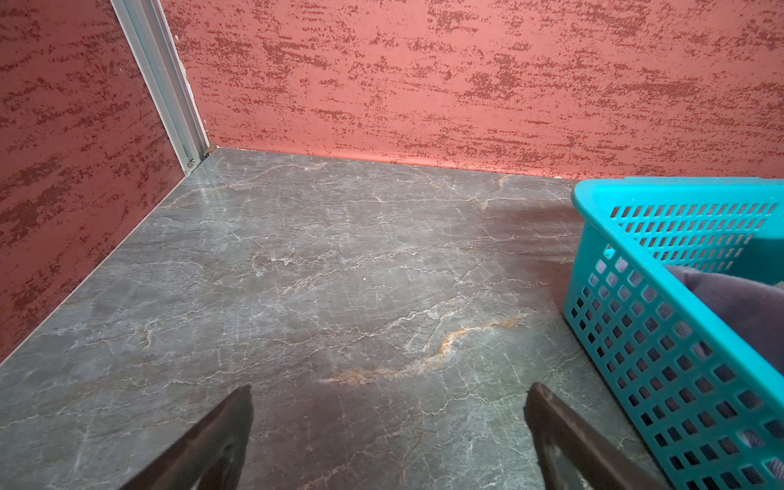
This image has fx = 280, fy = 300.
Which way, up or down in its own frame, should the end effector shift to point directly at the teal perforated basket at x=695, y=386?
Down.

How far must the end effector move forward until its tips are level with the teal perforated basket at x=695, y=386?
3.1 centimeters forward.

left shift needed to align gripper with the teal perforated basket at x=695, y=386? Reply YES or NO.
NO

